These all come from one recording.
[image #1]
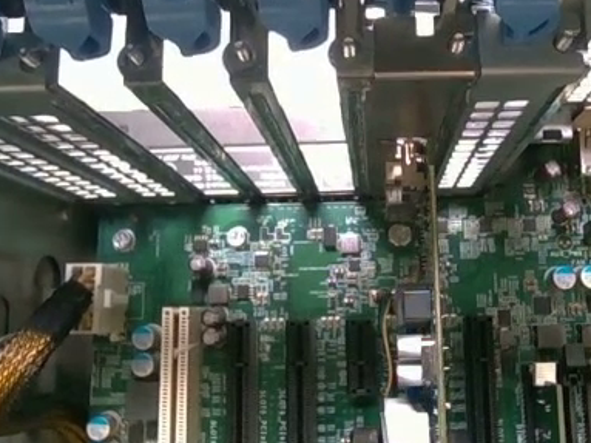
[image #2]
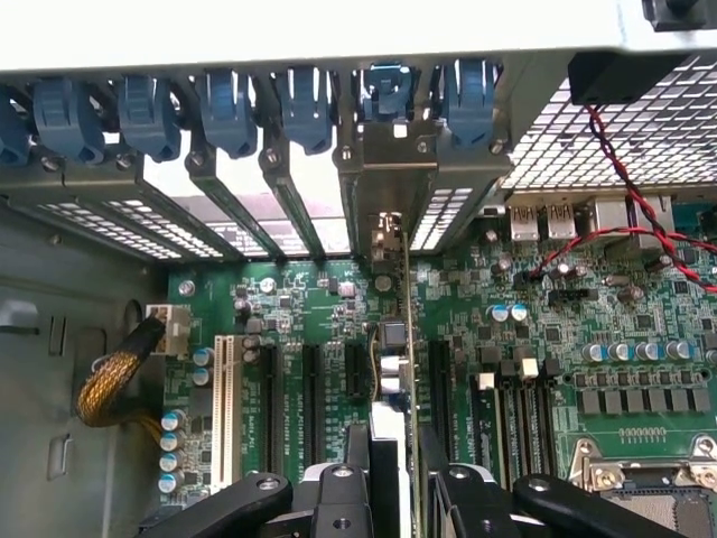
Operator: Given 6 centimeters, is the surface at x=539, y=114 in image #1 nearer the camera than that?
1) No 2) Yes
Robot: 1) No
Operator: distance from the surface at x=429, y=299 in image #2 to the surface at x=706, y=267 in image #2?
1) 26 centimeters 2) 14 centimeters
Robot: 2) 14 centimeters
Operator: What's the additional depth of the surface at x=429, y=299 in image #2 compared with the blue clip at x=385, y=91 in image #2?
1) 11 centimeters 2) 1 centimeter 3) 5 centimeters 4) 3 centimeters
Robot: 1) 11 centimeters
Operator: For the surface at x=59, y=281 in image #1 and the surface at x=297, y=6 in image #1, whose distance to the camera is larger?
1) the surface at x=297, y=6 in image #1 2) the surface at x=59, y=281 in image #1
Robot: 2) the surface at x=59, y=281 in image #1
